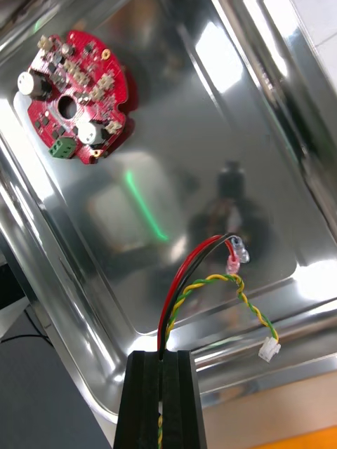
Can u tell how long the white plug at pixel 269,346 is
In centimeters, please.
1.7 centimeters.

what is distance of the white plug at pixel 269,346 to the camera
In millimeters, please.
206 millimeters.

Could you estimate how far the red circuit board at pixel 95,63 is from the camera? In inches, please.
7.8 inches.

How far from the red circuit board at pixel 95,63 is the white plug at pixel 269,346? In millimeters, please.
244 millimeters.

